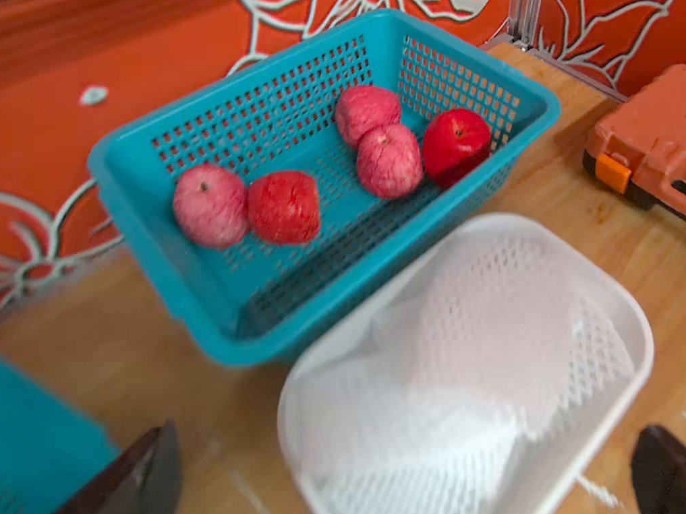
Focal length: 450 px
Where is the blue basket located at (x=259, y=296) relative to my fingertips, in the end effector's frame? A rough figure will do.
In the gripper's own frame, the offset from the fingertips to the blue basket located at (x=259, y=296) is 5 inches left, 7 inches down and 10 inches forward.
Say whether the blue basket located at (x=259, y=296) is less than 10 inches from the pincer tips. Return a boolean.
false
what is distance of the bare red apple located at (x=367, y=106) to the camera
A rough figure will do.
Depth: 19 inches.
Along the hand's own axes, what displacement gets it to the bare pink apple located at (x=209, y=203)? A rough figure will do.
You'd move 7 inches left, 4 inches down and 11 inches forward.
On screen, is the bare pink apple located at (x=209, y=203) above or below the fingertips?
In the camera image, the bare pink apple located at (x=209, y=203) is above the fingertips.
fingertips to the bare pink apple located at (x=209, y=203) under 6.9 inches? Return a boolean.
false
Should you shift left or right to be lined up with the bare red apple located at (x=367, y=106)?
Left, that's it.
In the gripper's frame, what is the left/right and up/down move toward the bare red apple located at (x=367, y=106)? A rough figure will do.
To line the gripper up with the bare red apple located at (x=367, y=106) in its own frame, it should move 2 inches left and 2 inches down.
